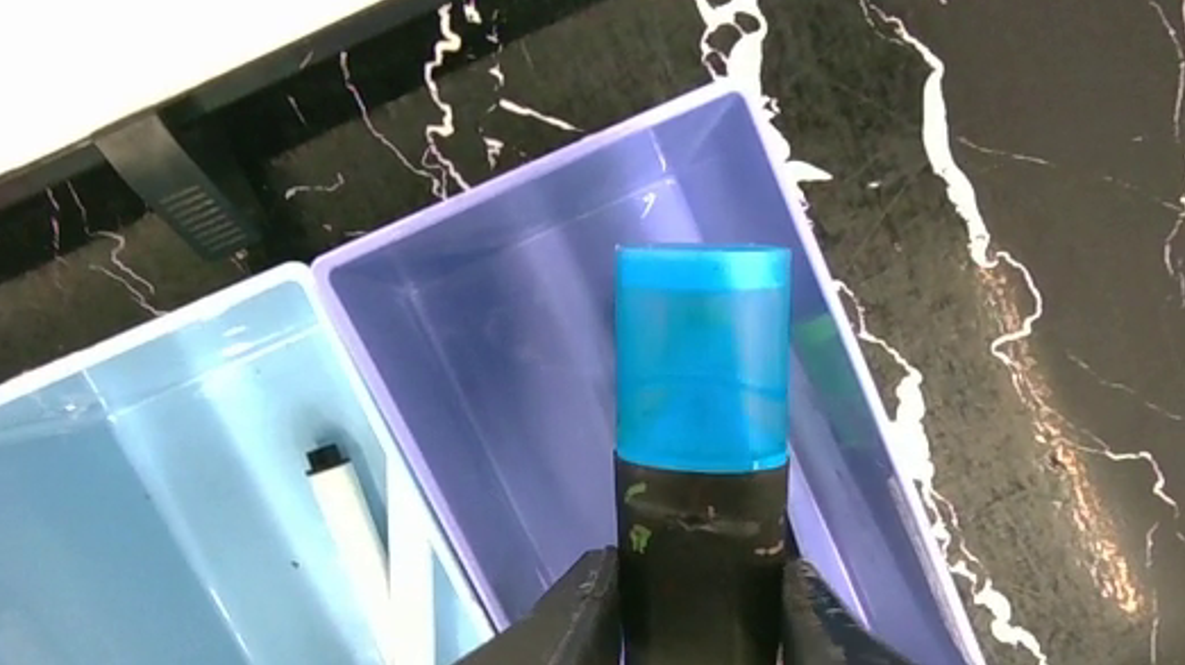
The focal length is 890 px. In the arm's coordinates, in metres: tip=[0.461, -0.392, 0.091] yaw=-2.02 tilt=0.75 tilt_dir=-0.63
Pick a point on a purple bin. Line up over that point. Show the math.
Purple bin: pixel (473, 305)
Where the gripper would land: (704, 574)
Gap right in the picture: about -0.045 m
Gap up in the picture: about 0.046 m
Picture right, in the arm's axes = (cos(yaw), sin(yaw)) = (cos(-2.02), sin(-2.02)) = (-0.434, -0.901)
Picture up, in the arm's axes = (-sin(yaw), cos(yaw)) = (0.901, -0.434)
Move = gap right * picture right + gap up * picture up = -0.045 * (-0.434, -0.901) + 0.046 * (0.901, -0.434) = (0.061, 0.021) m
Goal = tip + move = (0.461, -0.392) + (0.061, 0.021) = (0.522, -0.371) m
Length of the move = sqrt(0.061^2 + 0.021^2) = 0.065 m
Lined up to begin with (within 0.02 m)? 0.065 >= 0.02, so no
